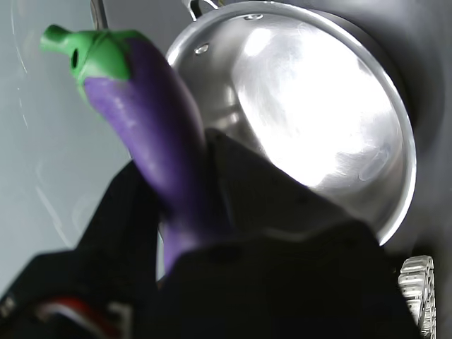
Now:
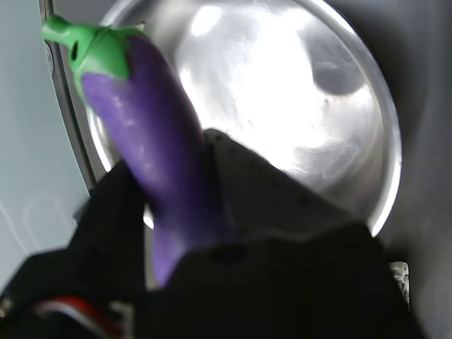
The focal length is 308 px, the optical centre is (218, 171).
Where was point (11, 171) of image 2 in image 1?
[68, 172]
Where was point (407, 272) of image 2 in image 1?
[431, 266]
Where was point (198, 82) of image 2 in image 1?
[252, 96]
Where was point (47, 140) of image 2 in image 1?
[104, 144]
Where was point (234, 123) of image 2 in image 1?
[283, 131]
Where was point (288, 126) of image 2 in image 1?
[330, 134]
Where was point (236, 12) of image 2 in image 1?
[284, 34]
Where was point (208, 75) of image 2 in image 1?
[261, 89]
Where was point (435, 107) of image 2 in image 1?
out of view
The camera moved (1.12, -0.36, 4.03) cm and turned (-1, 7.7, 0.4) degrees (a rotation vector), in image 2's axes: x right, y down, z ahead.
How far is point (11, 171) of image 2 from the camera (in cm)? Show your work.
In image 1: (68, 172)
Lens distortion: too large to triangulate
Estimated depth ≈ 36.1 cm
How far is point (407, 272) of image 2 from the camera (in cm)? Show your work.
In image 1: (431, 266)
Lens distortion: too large to triangulate
Estimated depth ≈ 25.0 cm
